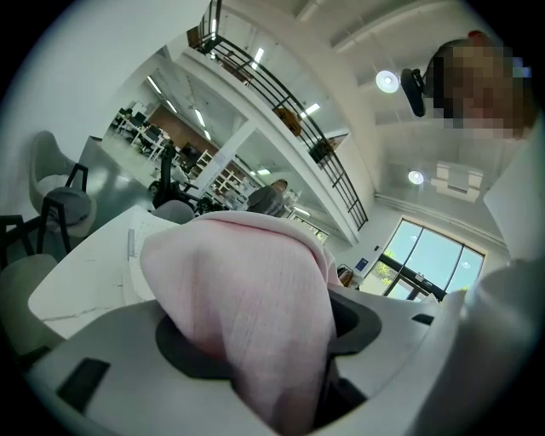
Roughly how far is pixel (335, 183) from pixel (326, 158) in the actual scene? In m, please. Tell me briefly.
Just about 0.81 m.

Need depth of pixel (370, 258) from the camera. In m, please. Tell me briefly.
Looks like 4.06 m.

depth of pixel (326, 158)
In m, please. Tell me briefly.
Roughly 3.42 m.

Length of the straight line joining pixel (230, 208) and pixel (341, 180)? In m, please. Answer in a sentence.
The distance is about 3.50 m.

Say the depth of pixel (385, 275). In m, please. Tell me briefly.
About 3.59 m.

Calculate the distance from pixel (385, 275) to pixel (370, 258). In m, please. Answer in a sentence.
It's about 0.88 m.

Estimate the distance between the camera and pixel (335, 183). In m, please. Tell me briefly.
Depth: 3.67 m.

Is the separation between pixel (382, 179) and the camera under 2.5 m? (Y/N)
N.

